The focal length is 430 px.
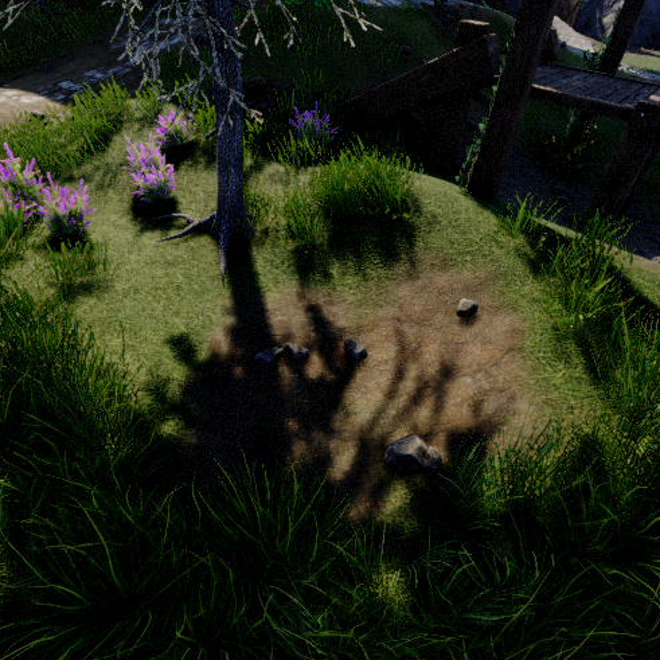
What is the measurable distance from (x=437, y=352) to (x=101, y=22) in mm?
15352

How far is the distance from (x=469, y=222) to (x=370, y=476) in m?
3.33

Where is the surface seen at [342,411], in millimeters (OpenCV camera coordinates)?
(109, 678, 3570)

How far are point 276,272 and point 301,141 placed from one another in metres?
2.87

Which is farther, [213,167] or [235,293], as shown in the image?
[213,167]

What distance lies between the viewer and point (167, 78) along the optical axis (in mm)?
9182

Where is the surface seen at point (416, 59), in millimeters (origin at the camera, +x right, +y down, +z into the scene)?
(2224, -6915, 10822)

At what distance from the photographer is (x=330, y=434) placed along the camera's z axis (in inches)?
131

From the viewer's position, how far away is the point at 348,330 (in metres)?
4.41

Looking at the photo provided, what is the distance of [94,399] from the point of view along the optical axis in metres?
3.07

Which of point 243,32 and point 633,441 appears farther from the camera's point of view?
point 243,32

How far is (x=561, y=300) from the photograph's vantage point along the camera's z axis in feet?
13.2

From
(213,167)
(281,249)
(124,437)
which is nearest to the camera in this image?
(124,437)

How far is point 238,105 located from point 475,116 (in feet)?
27.4

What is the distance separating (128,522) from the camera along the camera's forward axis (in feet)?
8.09

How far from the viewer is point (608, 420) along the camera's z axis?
2.88m

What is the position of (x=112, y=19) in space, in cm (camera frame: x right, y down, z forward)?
(-650, -933, 1320)

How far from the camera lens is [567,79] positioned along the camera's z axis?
22.7ft

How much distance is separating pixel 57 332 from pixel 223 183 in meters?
2.64

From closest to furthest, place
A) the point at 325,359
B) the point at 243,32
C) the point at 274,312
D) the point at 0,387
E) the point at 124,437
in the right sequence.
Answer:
the point at 124,437 < the point at 0,387 < the point at 325,359 < the point at 274,312 < the point at 243,32

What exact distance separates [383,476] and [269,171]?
523 centimetres

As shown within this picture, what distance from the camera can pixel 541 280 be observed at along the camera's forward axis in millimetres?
4223

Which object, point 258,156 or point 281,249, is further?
point 258,156
